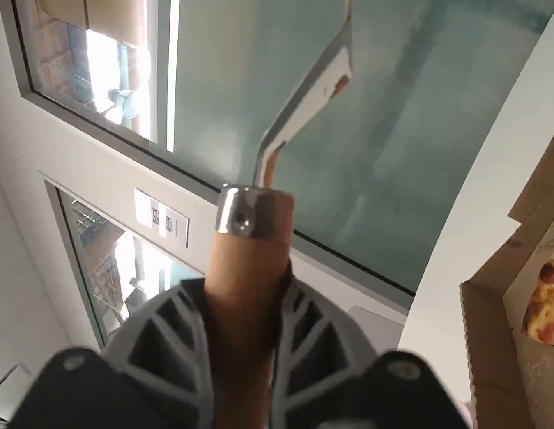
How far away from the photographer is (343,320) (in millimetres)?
100

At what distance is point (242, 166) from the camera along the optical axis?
4.616ft

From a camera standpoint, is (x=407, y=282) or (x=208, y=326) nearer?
(x=208, y=326)

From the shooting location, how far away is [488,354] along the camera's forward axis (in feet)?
1.08

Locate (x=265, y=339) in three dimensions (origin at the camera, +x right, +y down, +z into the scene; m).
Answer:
(-0.003, 0.035, 0.111)

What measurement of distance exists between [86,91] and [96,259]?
1692mm

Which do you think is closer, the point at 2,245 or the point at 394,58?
the point at 394,58

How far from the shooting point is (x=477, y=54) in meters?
0.85

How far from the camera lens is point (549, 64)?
1.921ft

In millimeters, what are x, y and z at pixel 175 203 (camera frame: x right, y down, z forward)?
(-418, -41, 1630)

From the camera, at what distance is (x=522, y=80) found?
2.321 ft

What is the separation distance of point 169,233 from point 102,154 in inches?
18.36

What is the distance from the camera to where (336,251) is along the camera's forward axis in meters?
1.47

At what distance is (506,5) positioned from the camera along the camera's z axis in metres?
0.76

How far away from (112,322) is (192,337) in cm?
395.6

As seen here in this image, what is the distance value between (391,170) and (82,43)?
1.28m

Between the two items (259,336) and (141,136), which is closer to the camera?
(259,336)

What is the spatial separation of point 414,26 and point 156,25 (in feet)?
2.58

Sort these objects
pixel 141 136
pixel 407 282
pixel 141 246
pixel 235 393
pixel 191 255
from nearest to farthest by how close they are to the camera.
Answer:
1. pixel 235 393
2. pixel 407 282
3. pixel 141 136
4. pixel 191 255
5. pixel 141 246

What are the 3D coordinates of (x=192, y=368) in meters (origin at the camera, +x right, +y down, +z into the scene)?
(-0.017, 0.033, 0.083)

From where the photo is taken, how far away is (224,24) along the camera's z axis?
1074 mm

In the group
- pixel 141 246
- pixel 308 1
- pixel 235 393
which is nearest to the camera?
pixel 235 393
